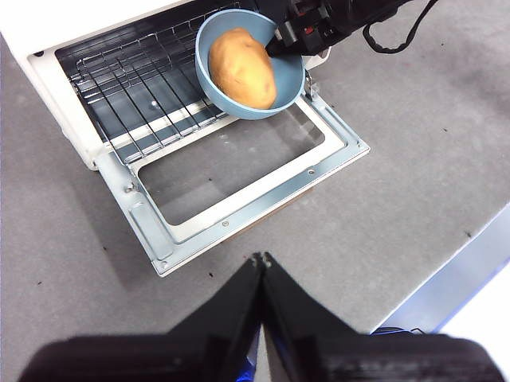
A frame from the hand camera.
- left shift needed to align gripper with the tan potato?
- yes
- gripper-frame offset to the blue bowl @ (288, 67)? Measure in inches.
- right: 1.2 inches, up: 2.3 inches, forward: 13.8 inches
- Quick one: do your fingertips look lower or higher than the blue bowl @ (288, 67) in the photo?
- lower
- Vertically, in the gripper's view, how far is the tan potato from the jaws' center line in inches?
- up: 2.5 inches
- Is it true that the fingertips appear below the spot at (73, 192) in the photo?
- yes
